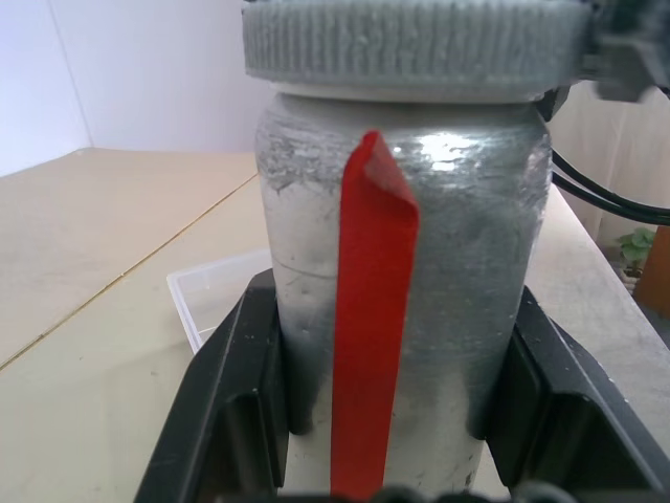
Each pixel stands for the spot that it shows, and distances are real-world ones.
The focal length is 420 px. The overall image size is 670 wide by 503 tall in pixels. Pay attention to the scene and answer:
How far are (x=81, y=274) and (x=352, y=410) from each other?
0.363 m

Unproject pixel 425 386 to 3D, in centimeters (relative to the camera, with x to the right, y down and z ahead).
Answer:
(1.3, 2.1, 6.2)

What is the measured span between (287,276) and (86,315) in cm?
29.6

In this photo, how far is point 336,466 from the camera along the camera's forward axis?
0.221 feet

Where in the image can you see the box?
[215,299]

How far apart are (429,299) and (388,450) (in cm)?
3.0

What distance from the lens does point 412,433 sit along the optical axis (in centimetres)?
6.7

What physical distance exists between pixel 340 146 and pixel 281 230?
1.5 centimetres

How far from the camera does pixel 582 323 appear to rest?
0.918 ft

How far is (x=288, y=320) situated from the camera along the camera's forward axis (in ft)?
0.215

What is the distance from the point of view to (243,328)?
0.068 meters

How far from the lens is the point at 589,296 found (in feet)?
1.012

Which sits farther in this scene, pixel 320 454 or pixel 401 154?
pixel 320 454

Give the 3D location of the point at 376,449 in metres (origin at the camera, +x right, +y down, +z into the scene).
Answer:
(0.006, 0.032, 0.066)

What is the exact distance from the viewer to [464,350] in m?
0.060

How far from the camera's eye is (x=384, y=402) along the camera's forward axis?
6.2 cm
